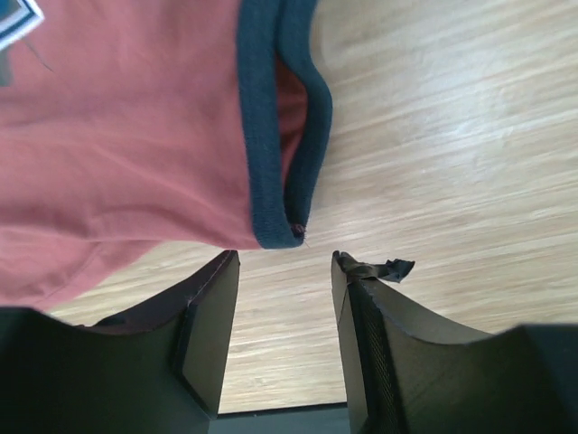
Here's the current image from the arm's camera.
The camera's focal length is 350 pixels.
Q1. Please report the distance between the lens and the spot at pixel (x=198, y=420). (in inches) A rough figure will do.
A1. Depth: 3 in.

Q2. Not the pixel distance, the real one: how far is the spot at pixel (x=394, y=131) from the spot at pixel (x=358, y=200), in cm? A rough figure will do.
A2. ~4 cm

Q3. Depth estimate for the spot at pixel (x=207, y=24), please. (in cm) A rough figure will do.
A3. It's roughly 15 cm from the lens.

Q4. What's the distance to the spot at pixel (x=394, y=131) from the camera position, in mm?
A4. Roughly 162 mm from the viewpoint.

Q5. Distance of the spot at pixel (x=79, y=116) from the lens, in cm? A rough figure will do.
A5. Roughly 18 cm.

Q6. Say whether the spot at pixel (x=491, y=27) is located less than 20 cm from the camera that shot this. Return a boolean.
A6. true

